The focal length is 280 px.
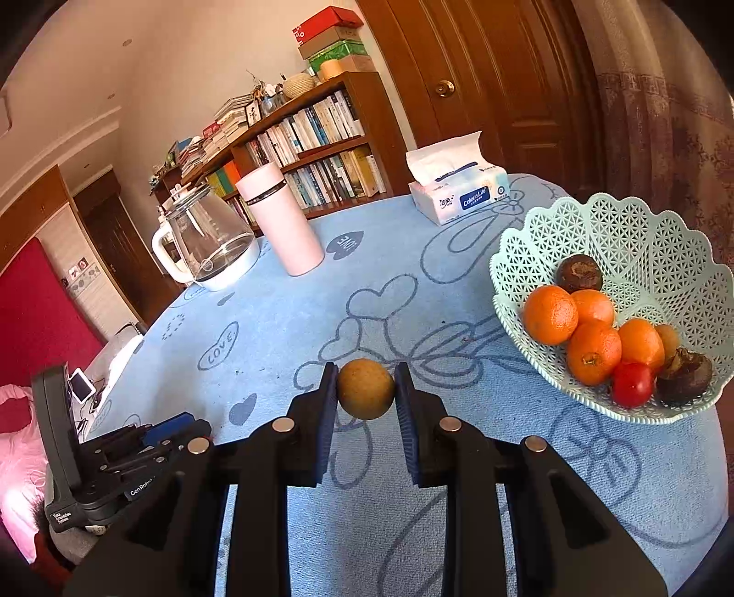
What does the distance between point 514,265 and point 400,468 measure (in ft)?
0.56

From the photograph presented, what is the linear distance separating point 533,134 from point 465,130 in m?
0.27

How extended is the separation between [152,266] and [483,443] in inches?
208.50

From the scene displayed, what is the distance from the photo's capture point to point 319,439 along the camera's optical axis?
7.4cm

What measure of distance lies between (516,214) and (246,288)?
1.377 ft

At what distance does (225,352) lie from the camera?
32.2 centimetres

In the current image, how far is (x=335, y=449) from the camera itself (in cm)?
18.0

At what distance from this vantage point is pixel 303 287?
0.37 meters

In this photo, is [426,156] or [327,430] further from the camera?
[426,156]

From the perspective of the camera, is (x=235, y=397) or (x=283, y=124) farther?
(x=283, y=124)

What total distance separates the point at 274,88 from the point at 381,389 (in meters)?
1.38

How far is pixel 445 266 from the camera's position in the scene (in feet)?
0.95

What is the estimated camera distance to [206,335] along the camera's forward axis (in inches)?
14.59

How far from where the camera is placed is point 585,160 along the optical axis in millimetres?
719

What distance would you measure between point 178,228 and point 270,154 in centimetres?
102.8

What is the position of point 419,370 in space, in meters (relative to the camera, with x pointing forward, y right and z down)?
(0.208, 0.042, 0.053)

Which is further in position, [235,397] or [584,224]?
[235,397]

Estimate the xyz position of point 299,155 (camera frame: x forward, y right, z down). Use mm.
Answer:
(1150, -295, -664)

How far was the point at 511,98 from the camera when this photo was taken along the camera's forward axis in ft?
2.39

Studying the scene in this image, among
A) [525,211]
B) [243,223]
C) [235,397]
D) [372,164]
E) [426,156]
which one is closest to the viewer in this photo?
[235,397]

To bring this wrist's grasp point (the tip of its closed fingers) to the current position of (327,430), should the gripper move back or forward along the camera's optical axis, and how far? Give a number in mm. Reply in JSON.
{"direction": "back", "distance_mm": 45}

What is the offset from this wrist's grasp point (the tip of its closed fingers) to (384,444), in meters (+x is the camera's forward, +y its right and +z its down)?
(0.042, 0.013, 0.059)

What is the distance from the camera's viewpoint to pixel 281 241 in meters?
0.38

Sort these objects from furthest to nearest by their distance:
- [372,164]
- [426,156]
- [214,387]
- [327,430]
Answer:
1. [372,164]
2. [426,156]
3. [214,387]
4. [327,430]

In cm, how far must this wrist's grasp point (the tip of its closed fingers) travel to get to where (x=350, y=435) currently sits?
8.3

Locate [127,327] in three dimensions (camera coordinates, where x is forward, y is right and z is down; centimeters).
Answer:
(189.5, -214.8, 24.1)

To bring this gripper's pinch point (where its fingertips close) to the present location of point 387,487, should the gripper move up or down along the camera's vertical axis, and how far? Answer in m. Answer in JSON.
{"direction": "down", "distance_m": 0.078}
